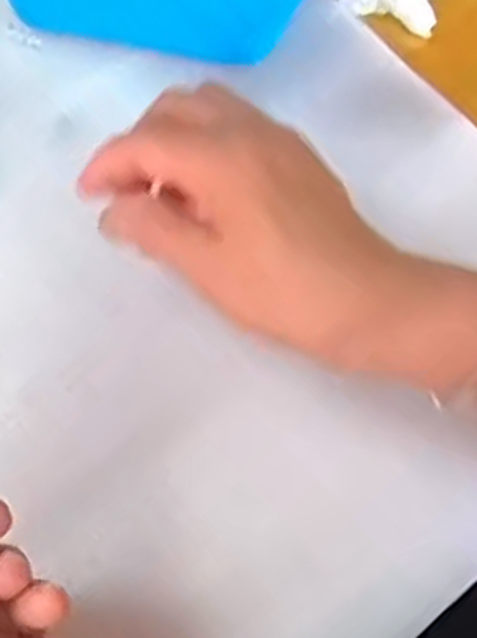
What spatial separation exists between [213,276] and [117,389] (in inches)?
2.84

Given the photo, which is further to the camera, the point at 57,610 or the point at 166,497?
the point at 166,497

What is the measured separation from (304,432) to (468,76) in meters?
0.204

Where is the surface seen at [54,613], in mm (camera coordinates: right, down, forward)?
(-55, 88, 287)

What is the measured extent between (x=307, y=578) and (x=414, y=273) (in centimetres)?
12.7

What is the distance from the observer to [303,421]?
393mm

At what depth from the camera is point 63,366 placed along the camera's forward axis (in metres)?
0.394

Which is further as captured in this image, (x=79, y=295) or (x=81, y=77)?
(x=81, y=77)

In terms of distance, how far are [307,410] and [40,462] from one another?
0.109 metres

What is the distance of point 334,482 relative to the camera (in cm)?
39.0

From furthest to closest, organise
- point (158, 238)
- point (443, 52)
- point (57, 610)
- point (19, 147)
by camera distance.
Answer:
point (443, 52)
point (19, 147)
point (158, 238)
point (57, 610)

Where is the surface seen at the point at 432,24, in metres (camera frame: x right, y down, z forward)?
(0.094, -0.144, 0.489)

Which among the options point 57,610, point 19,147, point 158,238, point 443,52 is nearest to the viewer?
point 57,610

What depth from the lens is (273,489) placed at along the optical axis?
390 mm

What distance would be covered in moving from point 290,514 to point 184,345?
3.13 inches

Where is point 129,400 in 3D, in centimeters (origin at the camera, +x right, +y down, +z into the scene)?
(-4.4, 3.3, 39.4)

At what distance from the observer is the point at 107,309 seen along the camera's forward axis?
401 mm

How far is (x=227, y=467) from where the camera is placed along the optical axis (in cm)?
39.1

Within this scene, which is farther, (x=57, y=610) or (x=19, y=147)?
(x=19, y=147)

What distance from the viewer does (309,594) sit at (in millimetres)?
383

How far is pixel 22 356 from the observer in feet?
1.292

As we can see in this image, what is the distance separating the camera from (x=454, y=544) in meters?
0.382

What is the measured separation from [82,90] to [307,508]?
0.691 ft
